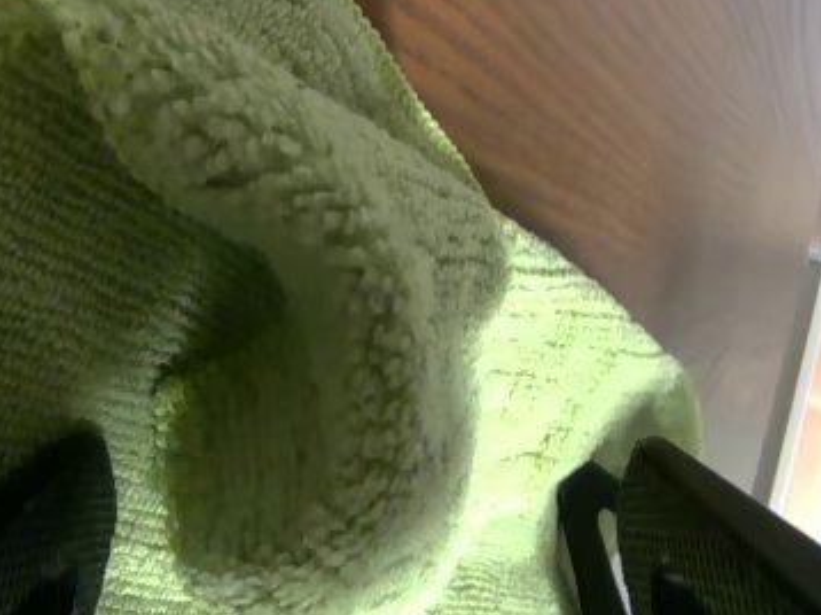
Before approaching the cloth @ 161,242, the arm must first move 0.023 m to the left and 0.028 m up.
Along where the gripper points, the separation between its tips and the cloth @ 161,242 is 0.010 m.
